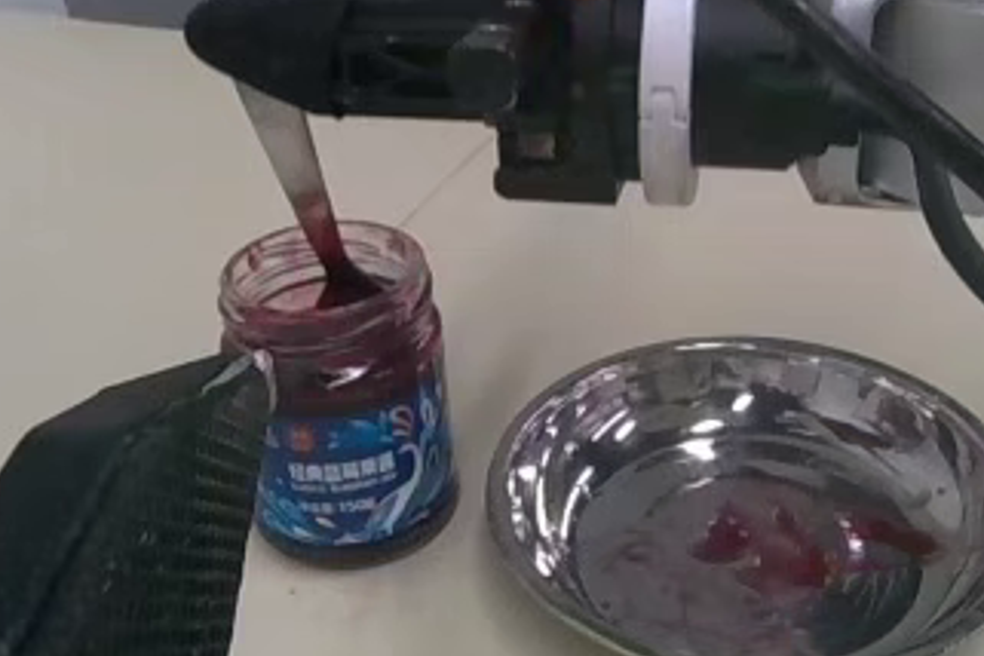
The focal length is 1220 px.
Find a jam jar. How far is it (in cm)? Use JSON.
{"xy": [341, 393], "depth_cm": 29.5}
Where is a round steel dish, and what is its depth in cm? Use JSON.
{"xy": [528, 476], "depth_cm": 33.1}
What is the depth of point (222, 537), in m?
0.089
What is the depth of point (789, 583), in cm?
30.8
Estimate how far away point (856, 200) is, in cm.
25.2
